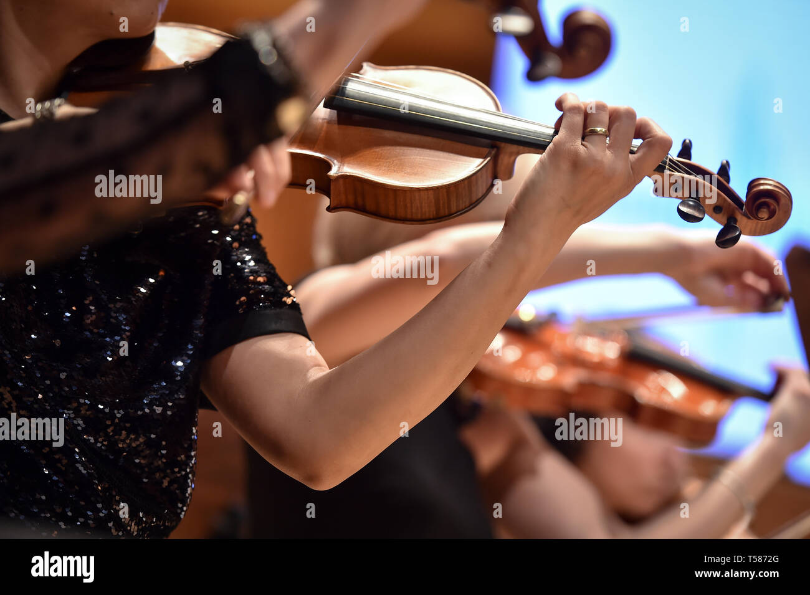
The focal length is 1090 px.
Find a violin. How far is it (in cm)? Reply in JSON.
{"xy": [425, 140], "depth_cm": 87.1}
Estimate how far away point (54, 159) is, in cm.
61.0
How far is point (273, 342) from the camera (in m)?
0.868
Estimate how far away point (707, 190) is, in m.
0.855
